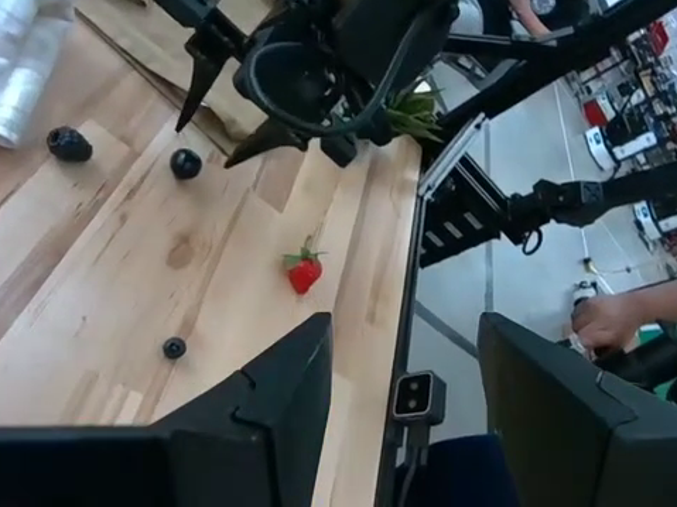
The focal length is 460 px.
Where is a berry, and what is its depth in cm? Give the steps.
Pixel: (68, 146)
Edges: (56, 158), (80, 134)
Size in pixels = √((80 − 56)² + (158 − 134)²) = 34 px
Real size ≈ 2.4 cm
Depth = focal length × real size / size in pixels = 460 × 2.4 / 34 = 32.5 cm
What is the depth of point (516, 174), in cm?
375.6
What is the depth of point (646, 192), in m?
0.729
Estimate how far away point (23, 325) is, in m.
0.273
